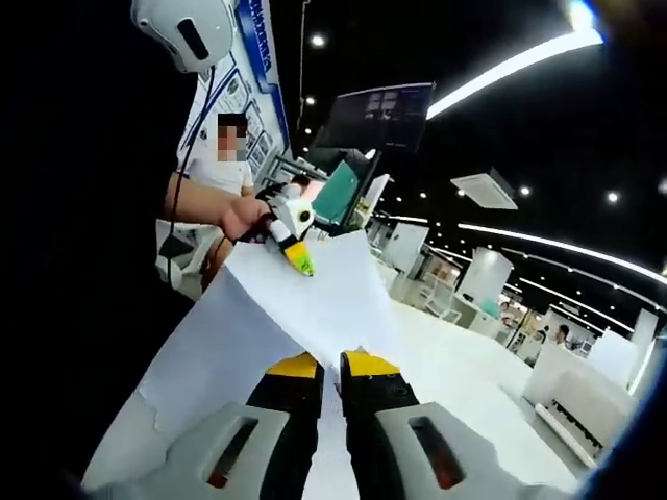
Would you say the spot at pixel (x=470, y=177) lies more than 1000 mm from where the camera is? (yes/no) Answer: yes
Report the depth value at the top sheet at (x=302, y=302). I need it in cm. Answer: That's 26.1 cm.
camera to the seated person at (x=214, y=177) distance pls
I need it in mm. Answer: 1103 mm from the camera.
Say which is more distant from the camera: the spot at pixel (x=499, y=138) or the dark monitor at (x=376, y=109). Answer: The spot at pixel (x=499, y=138), by depth.
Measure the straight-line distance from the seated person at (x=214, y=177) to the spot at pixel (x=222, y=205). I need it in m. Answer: ~0.988 m
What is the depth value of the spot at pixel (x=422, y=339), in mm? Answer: It's about 447 mm away.
